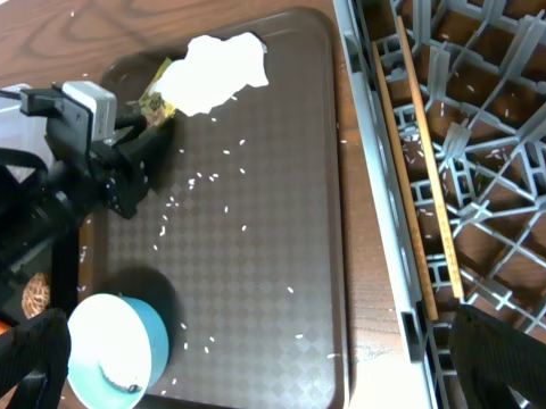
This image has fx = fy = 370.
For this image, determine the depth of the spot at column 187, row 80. 39.5 centimeters
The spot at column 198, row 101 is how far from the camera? 40.4 centimeters
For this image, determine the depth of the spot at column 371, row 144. 24.3 centimeters
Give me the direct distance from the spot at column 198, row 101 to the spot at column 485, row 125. 27.8 centimeters
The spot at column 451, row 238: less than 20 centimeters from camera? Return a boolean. false
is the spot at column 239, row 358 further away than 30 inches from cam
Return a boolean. false
